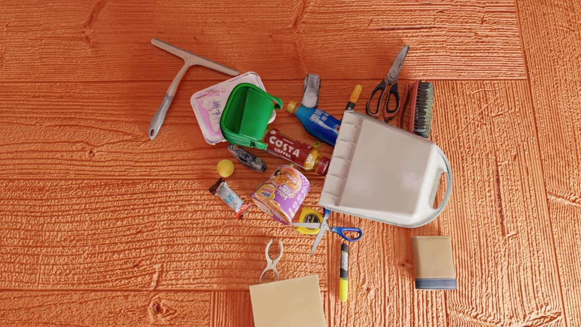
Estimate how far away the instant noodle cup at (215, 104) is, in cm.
98.3
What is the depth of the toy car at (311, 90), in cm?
100.7
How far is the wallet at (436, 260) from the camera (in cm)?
90.3
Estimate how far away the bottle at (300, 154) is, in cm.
94.1
